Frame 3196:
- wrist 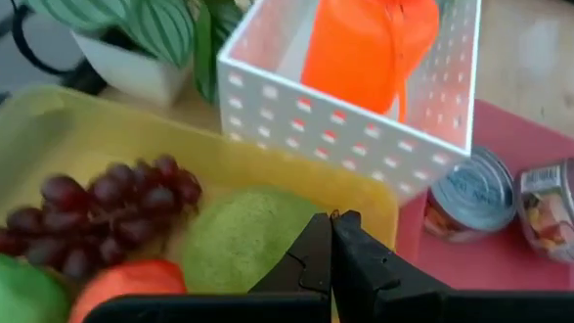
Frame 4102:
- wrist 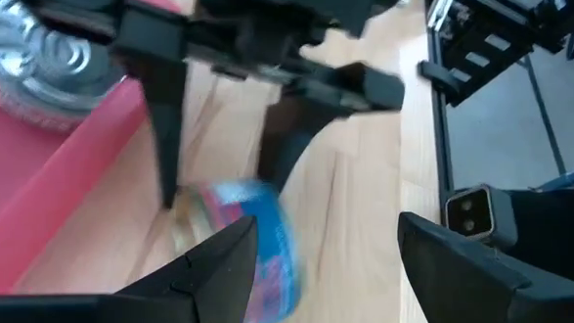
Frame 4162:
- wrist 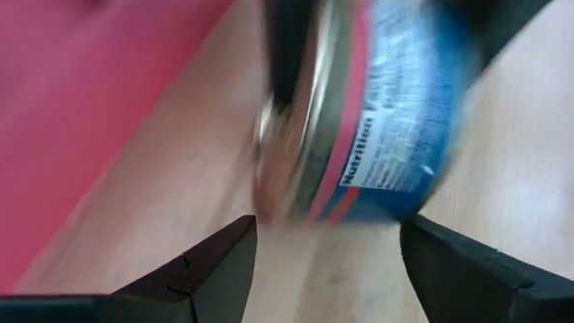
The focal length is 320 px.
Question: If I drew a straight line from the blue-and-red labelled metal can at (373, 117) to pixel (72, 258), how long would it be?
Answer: 122 mm.

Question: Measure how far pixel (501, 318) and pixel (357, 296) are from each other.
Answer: 80 mm.

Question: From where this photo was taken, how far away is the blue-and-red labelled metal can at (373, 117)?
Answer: 78 mm.

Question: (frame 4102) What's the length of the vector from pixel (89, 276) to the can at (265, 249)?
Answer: 107 mm.

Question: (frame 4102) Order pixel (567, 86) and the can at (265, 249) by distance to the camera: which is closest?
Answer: The can at (265, 249).

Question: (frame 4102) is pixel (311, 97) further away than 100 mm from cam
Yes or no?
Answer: Yes.

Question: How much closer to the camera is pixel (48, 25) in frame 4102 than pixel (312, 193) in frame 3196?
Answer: 116 mm.

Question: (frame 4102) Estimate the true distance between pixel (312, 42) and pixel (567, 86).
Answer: 3052 mm.

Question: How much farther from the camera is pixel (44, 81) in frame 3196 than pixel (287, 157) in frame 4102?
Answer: 106 mm.

